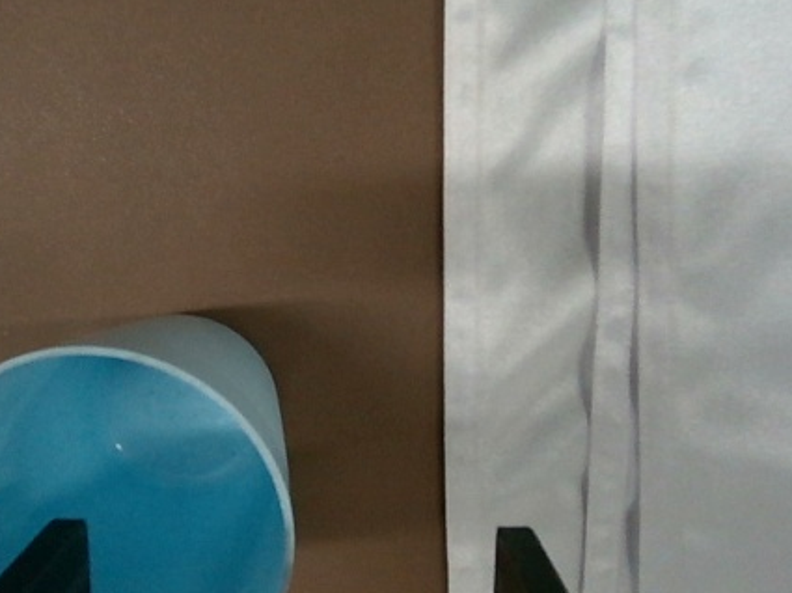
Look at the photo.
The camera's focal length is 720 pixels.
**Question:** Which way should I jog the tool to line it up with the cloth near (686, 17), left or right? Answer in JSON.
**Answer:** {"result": "right"}

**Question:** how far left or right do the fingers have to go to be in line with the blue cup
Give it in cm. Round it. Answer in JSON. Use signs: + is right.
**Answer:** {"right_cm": -5}

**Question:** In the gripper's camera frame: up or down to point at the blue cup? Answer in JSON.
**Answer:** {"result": "up"}

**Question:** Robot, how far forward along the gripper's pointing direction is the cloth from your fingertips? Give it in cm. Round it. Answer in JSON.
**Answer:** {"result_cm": 5}

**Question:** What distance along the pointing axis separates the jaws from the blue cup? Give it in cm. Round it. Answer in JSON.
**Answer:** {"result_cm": 5}

